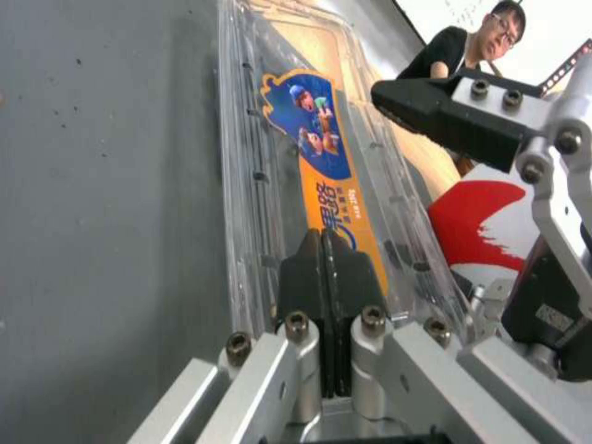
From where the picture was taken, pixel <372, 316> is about 10 cm away.
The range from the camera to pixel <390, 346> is 9 cm.
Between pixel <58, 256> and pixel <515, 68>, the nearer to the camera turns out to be pixel <58, 256>.
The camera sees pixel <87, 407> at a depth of 9 cm.
